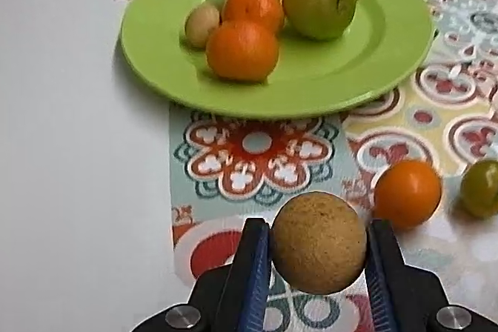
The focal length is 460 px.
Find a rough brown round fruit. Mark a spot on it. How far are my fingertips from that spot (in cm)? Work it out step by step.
Where the fingertips would meet: pixel (316, 235), depth ≈ 13.1 cm
Rough brown round fruit: pixel (316, 227), depth ≈ 11.1 cm
Forward = object depth - fingertip depth = 11.1 - 13.1 = -2.0 cm
Right of the fingertips ≈ 0.0 cm
Down from the fingertips ≈ -0.8 cm
Straight-line distance = √(forward² + right² + down²) = √((-2.0)² + 0.0² + (-0.8)²) = 2.2 cm
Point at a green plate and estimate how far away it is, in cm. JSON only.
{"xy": [382, 46], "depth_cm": 29.8}
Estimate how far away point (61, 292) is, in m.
0.180
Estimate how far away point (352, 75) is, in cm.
27.3
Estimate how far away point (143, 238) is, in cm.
20.6
